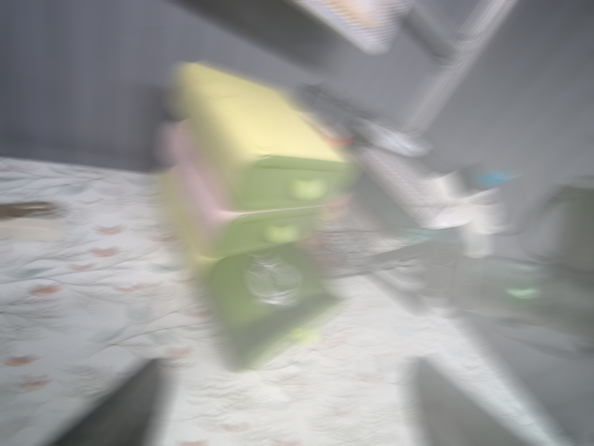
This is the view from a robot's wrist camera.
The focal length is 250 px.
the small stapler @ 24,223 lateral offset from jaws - 32 centimetres left
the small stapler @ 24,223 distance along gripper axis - 21 centimetres
